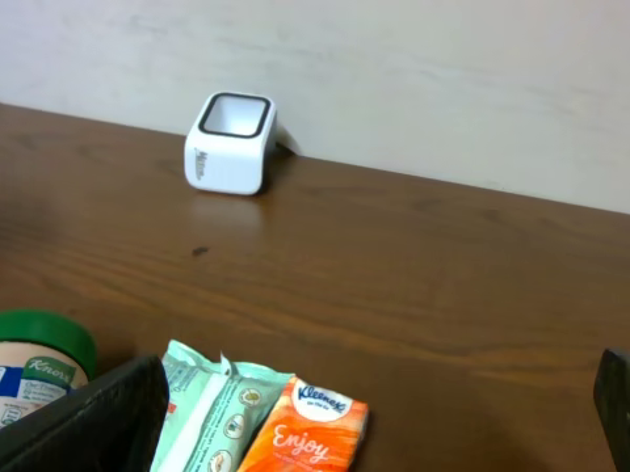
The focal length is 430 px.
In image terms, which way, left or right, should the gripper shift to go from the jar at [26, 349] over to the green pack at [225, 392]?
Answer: right
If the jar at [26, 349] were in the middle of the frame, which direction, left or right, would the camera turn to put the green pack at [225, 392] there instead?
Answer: right
